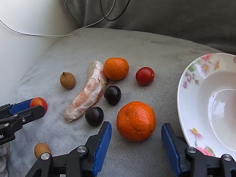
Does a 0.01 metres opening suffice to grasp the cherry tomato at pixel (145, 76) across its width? no
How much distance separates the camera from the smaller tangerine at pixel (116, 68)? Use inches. 6.7 inches
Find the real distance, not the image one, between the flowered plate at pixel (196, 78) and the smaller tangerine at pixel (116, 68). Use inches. 4.1 inches
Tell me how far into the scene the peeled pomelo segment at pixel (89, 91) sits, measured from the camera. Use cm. 16.0 centimetres
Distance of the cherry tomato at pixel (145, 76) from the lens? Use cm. 16.3 centimetres
